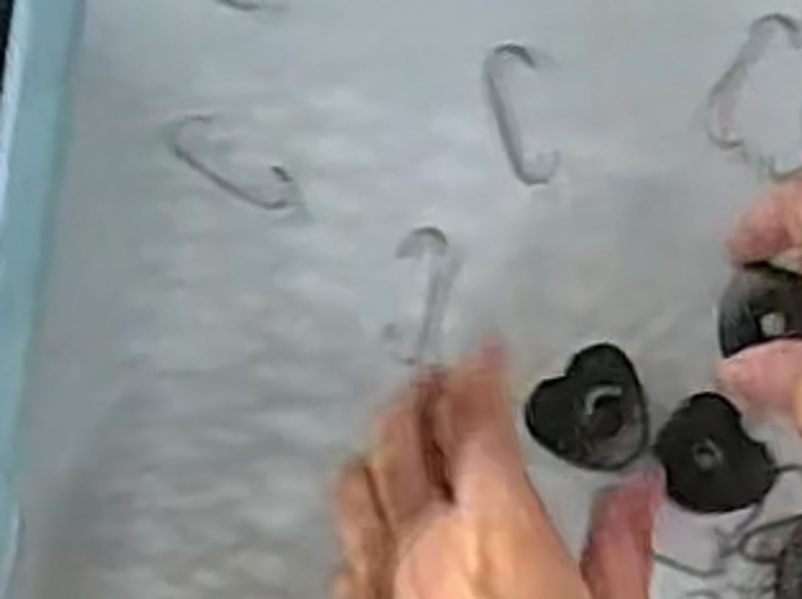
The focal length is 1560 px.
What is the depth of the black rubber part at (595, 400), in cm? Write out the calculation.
Edges: (597, 343), (597, 473)
True span: about 3.9 cm
Apparent span = 473 - 343 = 130 px
Distance from the camera = focal length * true span / apparent span = 1560 * 3.9 / 130 = 46.8 cm
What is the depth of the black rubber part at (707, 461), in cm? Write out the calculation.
Edges: (678, 406), (757, 505)
True span: about 3.8 cm
Apparent span = sqrt((757 - 678)^2 + (505 - 406)^2) = 127 px
Distance from the camera = focal length * true span / apparent span = 1560 * 3.8 / 127 = 46.7 cm
